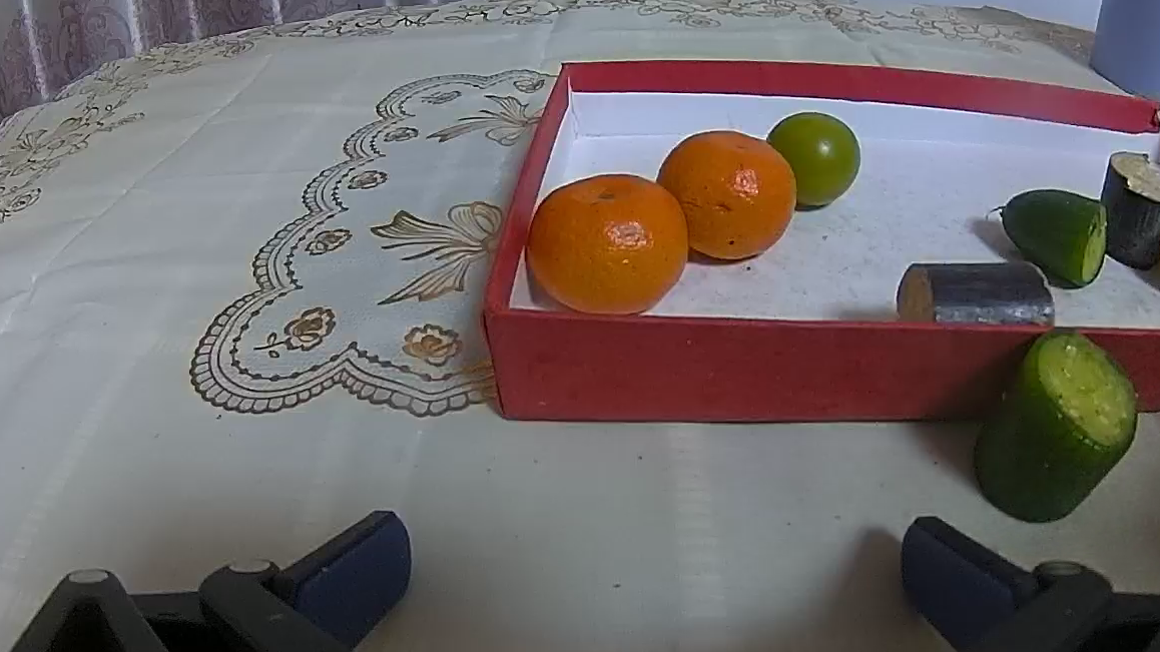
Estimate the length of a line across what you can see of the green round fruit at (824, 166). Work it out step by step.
Real size ≈ 3.3 cm
Edges: (799, 113), (839, 196)
Size in pixels = √((839 - 799)² + (196 - 113)²) = 92 px
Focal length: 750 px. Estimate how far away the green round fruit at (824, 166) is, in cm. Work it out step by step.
Depth = focal length × real size / size in pixels = 750 × 3.3 / 92 = 26.9 cm
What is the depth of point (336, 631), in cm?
10.6
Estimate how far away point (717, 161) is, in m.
0.221
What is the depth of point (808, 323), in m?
0.162
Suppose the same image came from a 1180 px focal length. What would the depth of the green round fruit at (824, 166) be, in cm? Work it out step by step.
Depth = focal length × real size / size in pixels = 1180 × 3.3 / 92 = 42.3 cm
